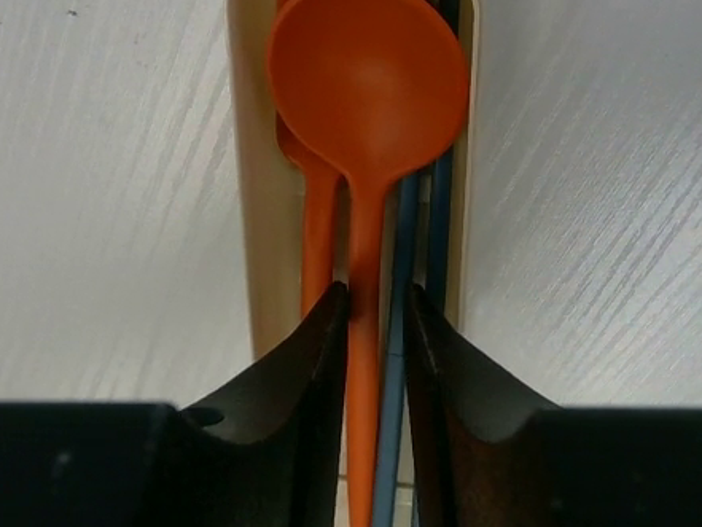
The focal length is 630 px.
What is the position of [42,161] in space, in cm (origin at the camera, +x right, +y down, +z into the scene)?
(-8.0, -2.7, 16.5)

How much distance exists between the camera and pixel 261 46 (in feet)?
0.439

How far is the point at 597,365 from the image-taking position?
0.157m

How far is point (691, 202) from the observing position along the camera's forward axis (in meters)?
0.134

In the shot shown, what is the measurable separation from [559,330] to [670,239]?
0.113 ft

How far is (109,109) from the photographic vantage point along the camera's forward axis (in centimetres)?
15.4

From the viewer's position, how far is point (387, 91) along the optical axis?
0.398ft

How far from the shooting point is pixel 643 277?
0.144 meters

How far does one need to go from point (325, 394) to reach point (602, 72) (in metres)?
0.090

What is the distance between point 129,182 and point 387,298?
0.072m

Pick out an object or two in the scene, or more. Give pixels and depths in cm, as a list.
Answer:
- fork [317, 226]: 14.2 cm
- orange spoon [370, 83]: 12.1 cm
- tray [245, 163]: 14.3 cm

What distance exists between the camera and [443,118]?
12.2 cm

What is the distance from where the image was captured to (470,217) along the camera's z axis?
0.471 ft

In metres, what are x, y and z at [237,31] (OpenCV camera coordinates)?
(-0.024, -0.050, 0.134)

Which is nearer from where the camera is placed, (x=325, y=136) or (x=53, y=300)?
(x=325, y=136)

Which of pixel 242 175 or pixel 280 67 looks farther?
pixel 242 175

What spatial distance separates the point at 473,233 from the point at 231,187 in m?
0.061

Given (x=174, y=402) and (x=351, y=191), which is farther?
(x=174, y=402)
